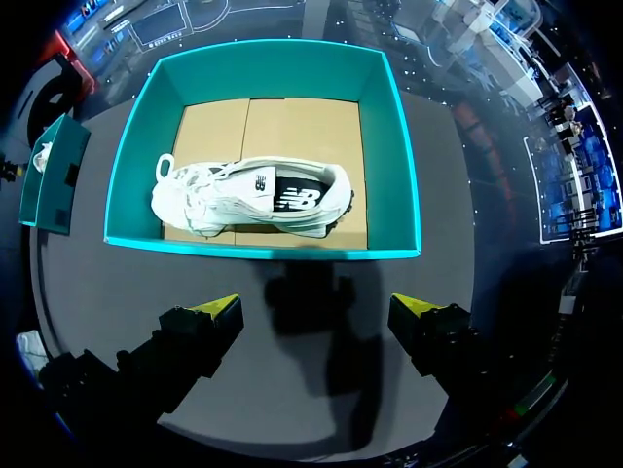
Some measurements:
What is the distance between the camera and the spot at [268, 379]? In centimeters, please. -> 28.1 cm.
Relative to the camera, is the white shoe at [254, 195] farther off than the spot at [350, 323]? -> No.
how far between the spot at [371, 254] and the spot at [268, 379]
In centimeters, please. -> 29.5 cm.
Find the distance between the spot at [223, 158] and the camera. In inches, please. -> 12.3 in.
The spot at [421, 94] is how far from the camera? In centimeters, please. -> 39.8 cm.
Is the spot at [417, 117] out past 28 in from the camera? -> No.
